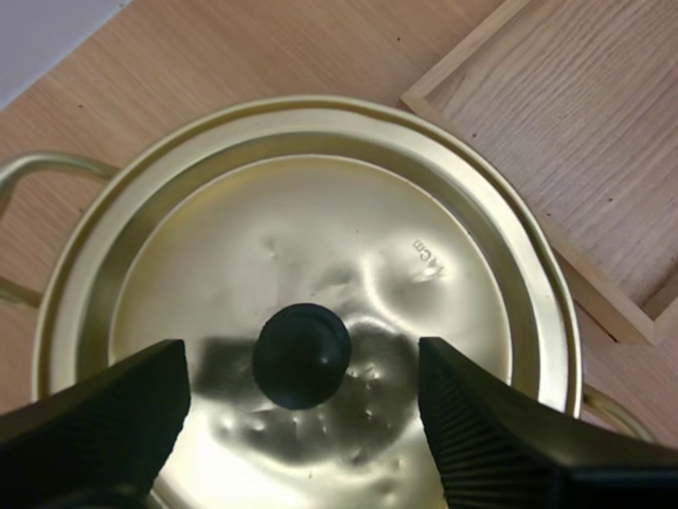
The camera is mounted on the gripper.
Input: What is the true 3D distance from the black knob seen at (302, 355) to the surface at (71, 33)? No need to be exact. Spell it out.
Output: twenty-three centimetres
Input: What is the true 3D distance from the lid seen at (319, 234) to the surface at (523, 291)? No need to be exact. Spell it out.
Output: seven centimetres
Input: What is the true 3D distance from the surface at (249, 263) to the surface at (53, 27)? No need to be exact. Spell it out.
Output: nineteen centimetres
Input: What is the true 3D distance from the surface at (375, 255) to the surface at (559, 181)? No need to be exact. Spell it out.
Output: twelve centimetres
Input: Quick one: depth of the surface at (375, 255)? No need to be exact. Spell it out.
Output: fourteen centimetres
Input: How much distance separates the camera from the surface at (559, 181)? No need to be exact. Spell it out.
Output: twenty centimetres
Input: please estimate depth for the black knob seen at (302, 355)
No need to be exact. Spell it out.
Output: ten centimetres
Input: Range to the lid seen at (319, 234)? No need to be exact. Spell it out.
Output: fourteen centimetres
